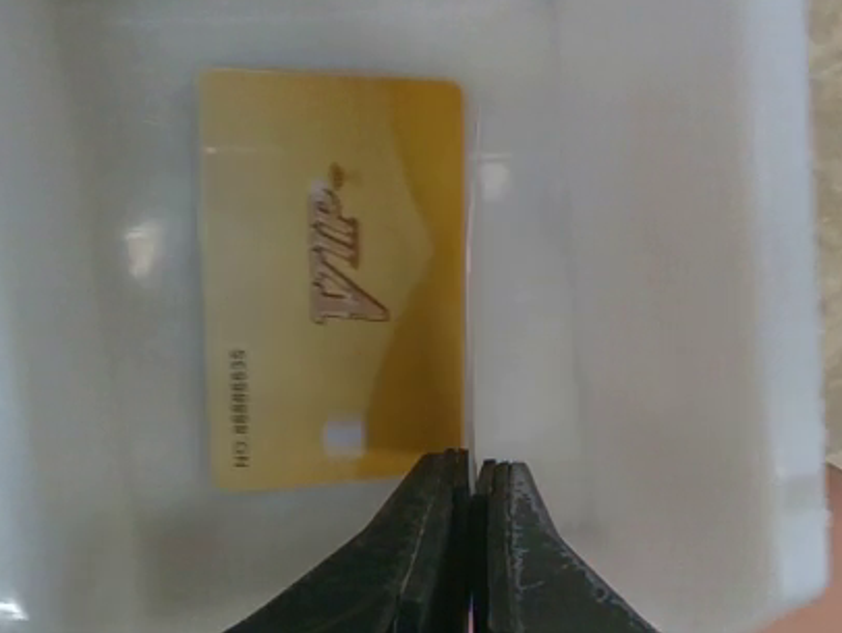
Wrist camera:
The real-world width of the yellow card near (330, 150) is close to 5 centimeters.
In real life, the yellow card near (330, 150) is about 8 centimeters long.
